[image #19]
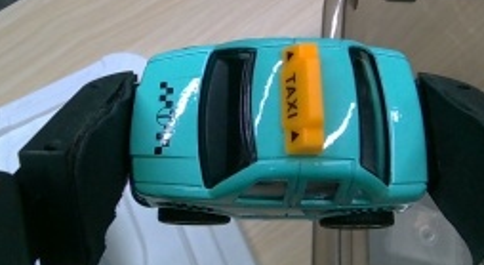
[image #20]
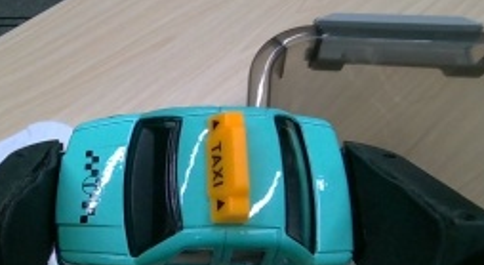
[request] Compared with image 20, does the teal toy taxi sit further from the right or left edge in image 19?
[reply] left
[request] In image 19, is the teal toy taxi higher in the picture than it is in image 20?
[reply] yes
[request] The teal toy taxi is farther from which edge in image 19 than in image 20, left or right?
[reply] left
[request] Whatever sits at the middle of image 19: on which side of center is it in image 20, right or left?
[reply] left
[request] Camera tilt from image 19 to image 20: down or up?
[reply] up
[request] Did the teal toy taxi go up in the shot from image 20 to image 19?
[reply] yes
